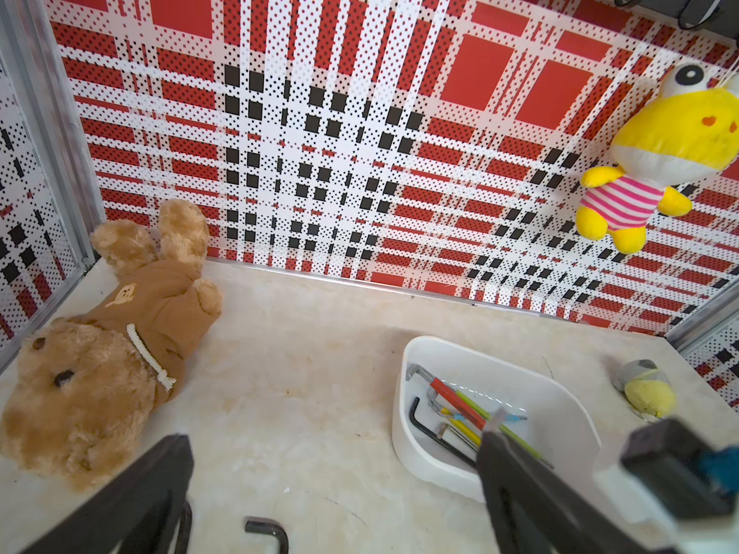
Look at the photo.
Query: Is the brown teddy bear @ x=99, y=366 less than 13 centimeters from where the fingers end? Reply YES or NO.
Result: NO
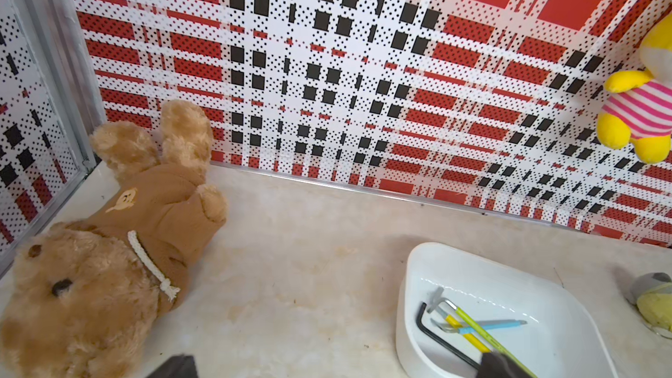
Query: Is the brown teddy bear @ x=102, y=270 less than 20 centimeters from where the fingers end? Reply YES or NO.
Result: NO
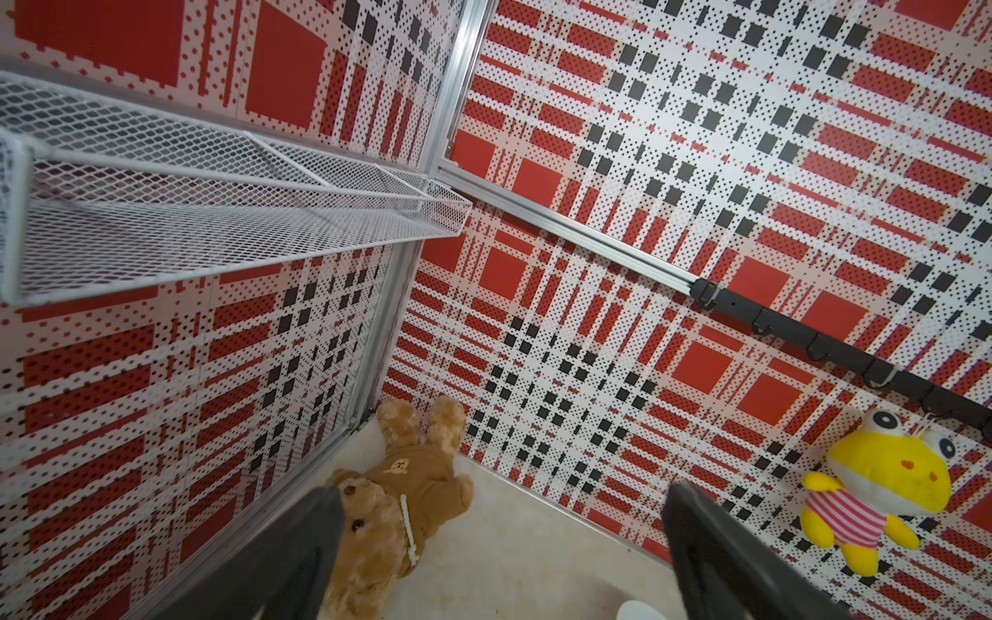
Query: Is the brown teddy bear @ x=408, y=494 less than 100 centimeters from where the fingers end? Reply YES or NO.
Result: YES
